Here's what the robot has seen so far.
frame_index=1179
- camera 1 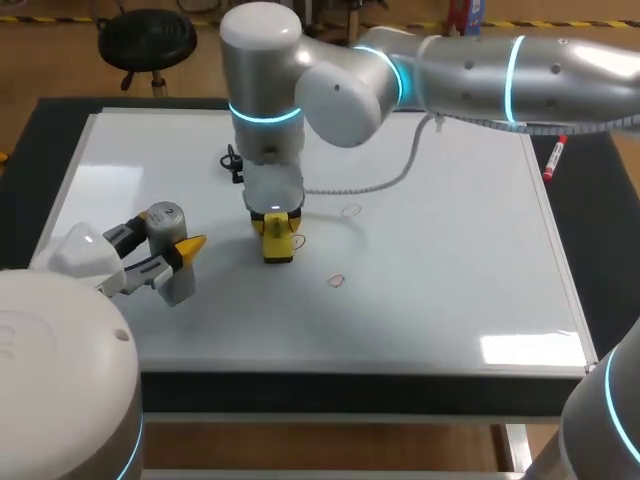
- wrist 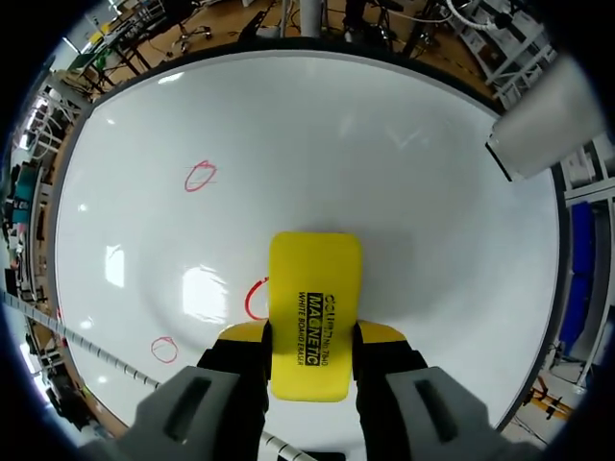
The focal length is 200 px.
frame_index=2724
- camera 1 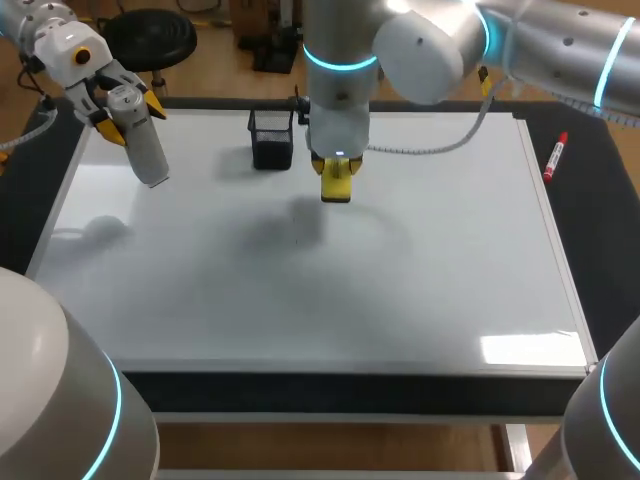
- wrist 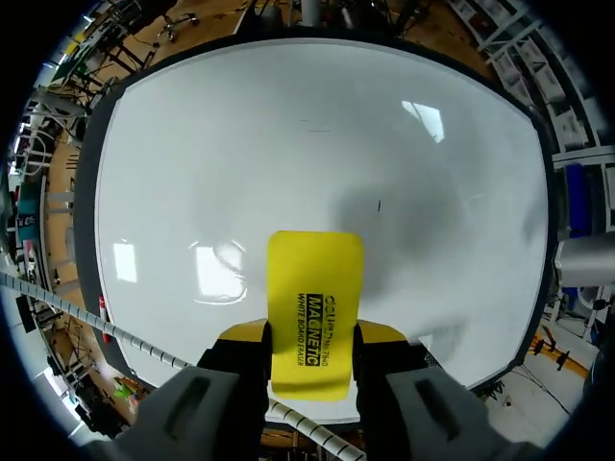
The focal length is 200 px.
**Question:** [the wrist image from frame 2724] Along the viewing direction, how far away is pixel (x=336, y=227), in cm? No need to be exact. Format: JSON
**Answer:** {"estimate_cm": 20}

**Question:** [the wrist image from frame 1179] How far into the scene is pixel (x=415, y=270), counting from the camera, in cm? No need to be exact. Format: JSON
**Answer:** {"estimate_cm": 13}

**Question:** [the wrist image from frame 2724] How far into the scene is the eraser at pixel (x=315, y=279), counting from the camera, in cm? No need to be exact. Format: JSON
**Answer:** {"estimate_cm": 9}

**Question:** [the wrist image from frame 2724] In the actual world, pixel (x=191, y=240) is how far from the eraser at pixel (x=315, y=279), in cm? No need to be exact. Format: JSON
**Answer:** {"estimate_cm": 18}

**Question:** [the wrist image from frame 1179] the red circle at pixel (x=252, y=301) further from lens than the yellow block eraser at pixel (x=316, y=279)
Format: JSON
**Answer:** {"estimate": true}

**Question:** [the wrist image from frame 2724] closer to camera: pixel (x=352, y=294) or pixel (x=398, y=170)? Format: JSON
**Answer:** {"estimate": "pixel (x=352, y=294)"}

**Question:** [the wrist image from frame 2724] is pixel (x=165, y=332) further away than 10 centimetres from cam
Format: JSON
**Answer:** {"estimate": true}

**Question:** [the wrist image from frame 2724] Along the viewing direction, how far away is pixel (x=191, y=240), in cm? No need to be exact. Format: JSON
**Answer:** {"estimate_cm": 20}

